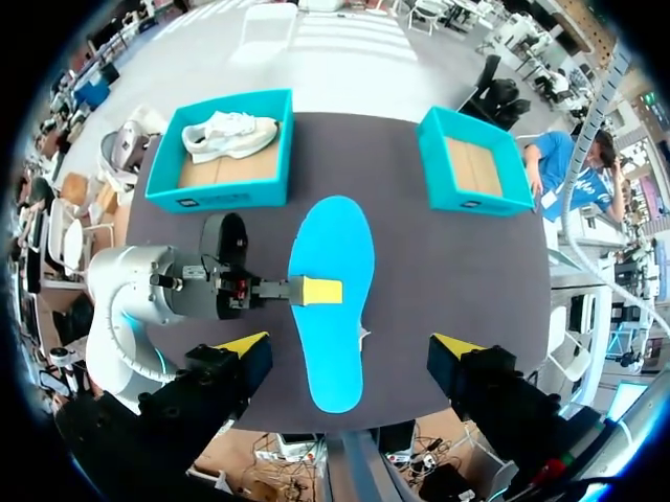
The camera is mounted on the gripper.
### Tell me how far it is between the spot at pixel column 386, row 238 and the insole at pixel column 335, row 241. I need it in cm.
Somewhere around 36.5 centimeters.

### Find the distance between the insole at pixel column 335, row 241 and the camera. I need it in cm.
23.2 centimeters or so.

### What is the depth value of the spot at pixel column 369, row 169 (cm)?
Maybe 59.5 centimeters.

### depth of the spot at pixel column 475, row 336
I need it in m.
The spot at pixel column 475, row 336 sits about 0.588 meters away.

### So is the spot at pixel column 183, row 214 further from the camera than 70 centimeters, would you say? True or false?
False.

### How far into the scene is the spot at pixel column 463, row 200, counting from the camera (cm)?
The spot at pixel column 463, row 200 sits about 53.2 centimeters away.

